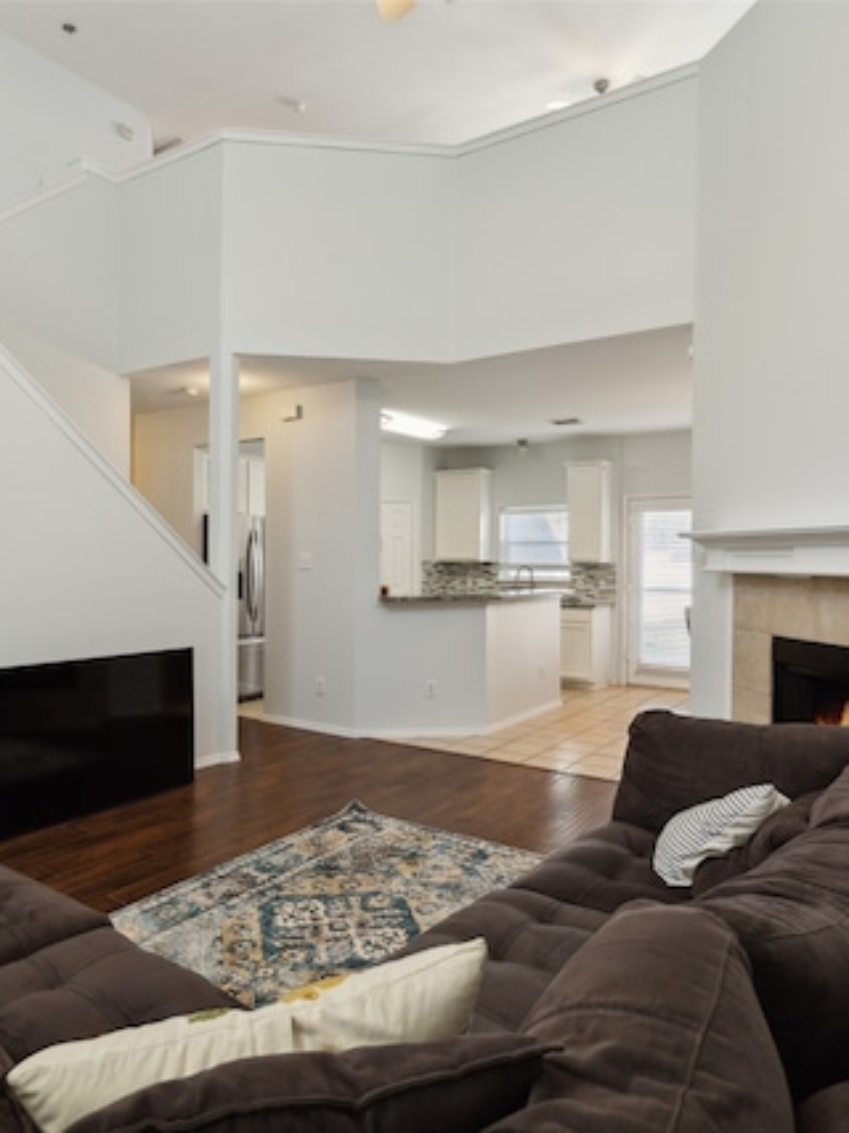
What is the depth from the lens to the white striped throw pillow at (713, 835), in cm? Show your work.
Edges: (655, 873), (770, 783)
Real size across the view ≈ 37.4 cm
Size in pixels = √((770 - 655)² + (873 - 783)²) = 146 px
Focal length ≈ 780 px
Depth = focal length · real size / size in pixels = 780 · 37.4 / 146 = 199.8 cm
